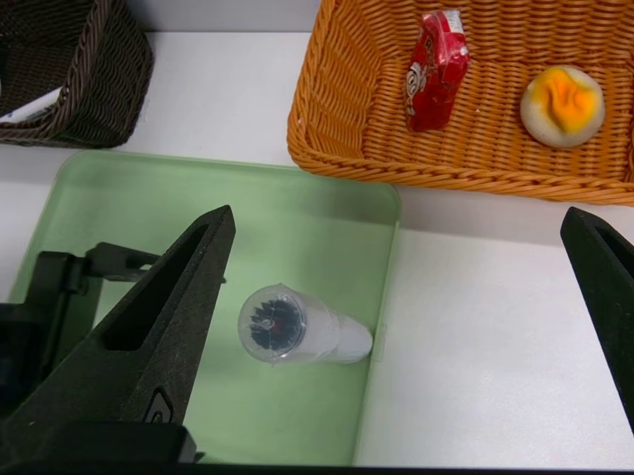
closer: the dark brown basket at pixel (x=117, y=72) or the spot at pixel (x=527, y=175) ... spot at pixel (x=527, y=175)
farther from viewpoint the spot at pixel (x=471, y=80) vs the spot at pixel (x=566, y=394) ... spot at pixel (x=471, y=80)
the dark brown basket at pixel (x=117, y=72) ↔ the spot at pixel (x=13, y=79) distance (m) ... 0.206
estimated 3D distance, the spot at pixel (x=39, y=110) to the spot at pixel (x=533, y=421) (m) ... 0.589
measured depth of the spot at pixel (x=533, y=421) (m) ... 0.297
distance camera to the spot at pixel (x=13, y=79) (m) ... 0.569
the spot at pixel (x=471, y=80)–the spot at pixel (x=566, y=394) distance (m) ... 0.276
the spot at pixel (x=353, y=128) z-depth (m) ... 0.388
